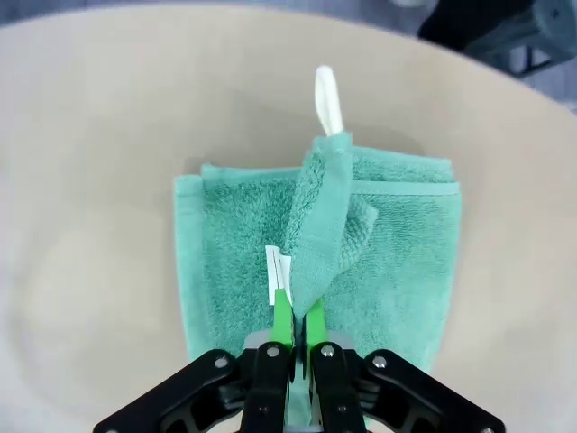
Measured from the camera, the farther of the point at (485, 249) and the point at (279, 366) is the point at (485, 249).
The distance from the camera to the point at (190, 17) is 17.5 cm.
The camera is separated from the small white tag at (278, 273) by 13.8 cm.
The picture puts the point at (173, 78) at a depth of 18.5 cm.
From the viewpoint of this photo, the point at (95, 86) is 17.9 cm away.
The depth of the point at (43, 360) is 22.4 cm.
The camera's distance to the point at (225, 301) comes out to 19.6 cm.
